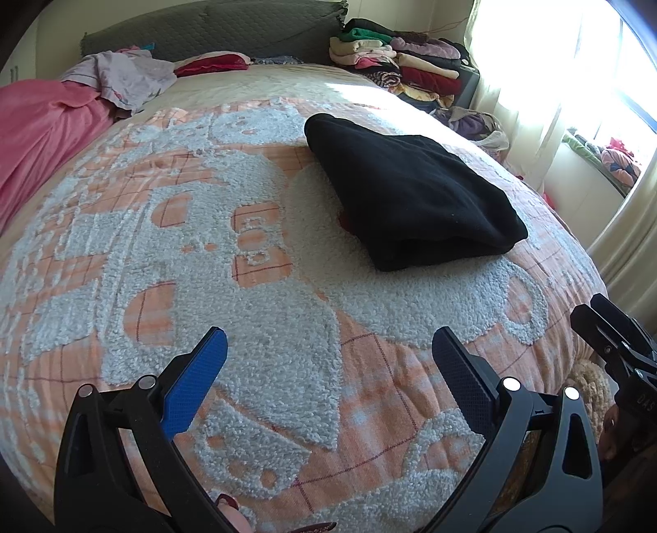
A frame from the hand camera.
| direct distance the surface at column 304, row 98–the surface at column 353, row 396 (mm) | 730 |
| closest to lens, the surface at column 430, row 442 or the surface at column 469, row 224 | surface at column 430, row 442 |
| depth at the surface at column 320, row 273 (mm) | 194 |
| the surface at column 266, row 168 distance from viewpoint (mm) | 293 |
| the surface at column 353, row 396 observed depth (mm) | 137 |
| the surface at column 304, row 98 compared to the surface at column 499, row 312, nearer | surface at column 499, row 312 |
| est. distance the surface at column 320, row 273 to the surface at column 430, row 442 (mm) | 147 |
